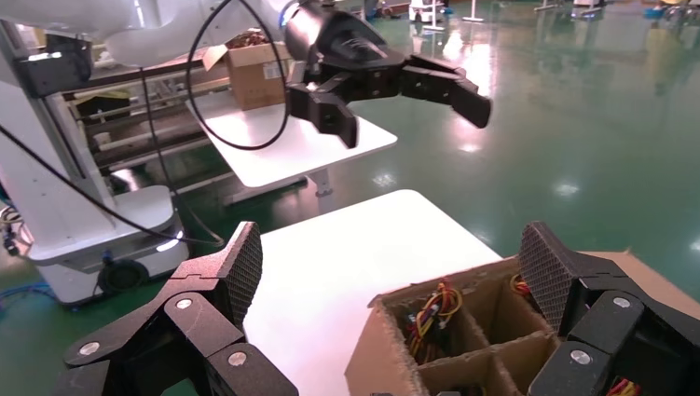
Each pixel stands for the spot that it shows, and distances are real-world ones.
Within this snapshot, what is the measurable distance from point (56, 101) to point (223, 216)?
882 mm

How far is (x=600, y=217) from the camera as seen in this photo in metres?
1.875

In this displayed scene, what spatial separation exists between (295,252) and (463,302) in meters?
0.555

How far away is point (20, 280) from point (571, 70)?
4.205 metres

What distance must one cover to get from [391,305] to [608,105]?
3.218 metres

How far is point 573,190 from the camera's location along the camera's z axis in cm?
207.9

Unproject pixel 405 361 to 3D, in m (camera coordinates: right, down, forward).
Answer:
(0.057, 0.166, 0.402)

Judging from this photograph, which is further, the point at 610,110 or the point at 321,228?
the point at 610,110

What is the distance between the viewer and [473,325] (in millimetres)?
449

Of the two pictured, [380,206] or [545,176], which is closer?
[380,206]

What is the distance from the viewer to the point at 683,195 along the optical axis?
1.974 metres

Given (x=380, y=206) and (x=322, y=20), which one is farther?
(x=380, y=206)

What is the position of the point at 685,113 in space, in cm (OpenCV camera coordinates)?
(234.9, -59.4, 276.6)

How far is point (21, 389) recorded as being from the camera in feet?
4.425

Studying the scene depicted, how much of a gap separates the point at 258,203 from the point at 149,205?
55.9 cm

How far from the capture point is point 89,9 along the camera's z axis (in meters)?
0.499

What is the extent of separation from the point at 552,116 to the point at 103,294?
2911 millimetres

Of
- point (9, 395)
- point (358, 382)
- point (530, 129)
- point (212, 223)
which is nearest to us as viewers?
point (358, 382)

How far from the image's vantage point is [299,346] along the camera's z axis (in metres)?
0.748

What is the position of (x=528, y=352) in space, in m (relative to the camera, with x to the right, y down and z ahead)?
(0.197, 0.170, 0.432)

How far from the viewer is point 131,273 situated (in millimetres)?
1684

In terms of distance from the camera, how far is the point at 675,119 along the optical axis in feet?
8.818

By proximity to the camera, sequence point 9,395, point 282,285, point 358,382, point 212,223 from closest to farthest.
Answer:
point 358,382
point 282,285
point 9,395
point 212,223
